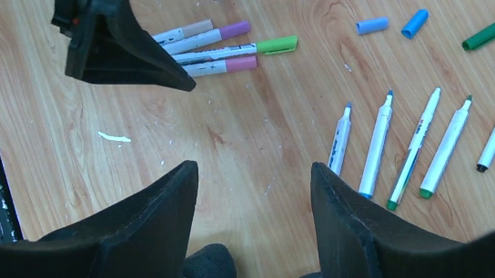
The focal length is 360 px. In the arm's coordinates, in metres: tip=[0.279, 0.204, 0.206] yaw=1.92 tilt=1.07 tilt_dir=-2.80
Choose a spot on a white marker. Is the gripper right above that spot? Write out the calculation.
White marker: at (484, 163)
Going straight down, the gripper lands at: (257, 185)
Error right in the picture ~ 0.214 m
Error up in the picture ~ 0.021 m
Picture right, in the arm's axes = (cos(yaw), sin(yaw)) = (cos(1.92), sin(1.92)) = (-0.342, 0.940)
Picture up, in the arm's axes = (-sin(yaw), cos(yaw)) = (-0.940, -0.342)
Move = error right * picture right + error up * picture up = 0.214 * (-0.342, 0.940) + 0.021 * (-0.940, -0.342) = (-0.093, 0.194) m
Goal = tip + move = (0.279, 0.204) + (-0.093, 0.194) = (0.186, 0.398) m
Length of the move = sqrt((-0.093)**2 + 0.194**2) = 0.215 m
Lined up (within 0.02 m)? 0.215 >= 0.02, so no
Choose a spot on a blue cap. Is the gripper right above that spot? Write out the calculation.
Blue cap: at (413, 26)
Going straight down, the gripper lands at: (257, 185)
Error right in the picture ~ 0.156 m
Error up in the picture ~ 0.157 m
Picture right, in the arm's axes = (cos(yaw), sin(yaw)) = (cos(1.92), sin(1.92)) = (-0.342, 0.940)
Picture up, in the arm's axes = (-sin(yaw), cos(yaw)) = (-0.940, -0.342)
Move = error right * picture right + error up * picture up = 0.156 * (-0.342, 0.940) + 0.157 * (-0.940, -0.342) = (-0.201, 0.093) m
Goal = tip + move = (0.279, 0.204) + (-0.201, 0.093) = (0.078, 0.297) m
Length of the move = sqrt((-0.201)**2 + 0.093**2) = 0.221 m
Lined up (within 0.02 m)? 0.221 >= 0.02, so no
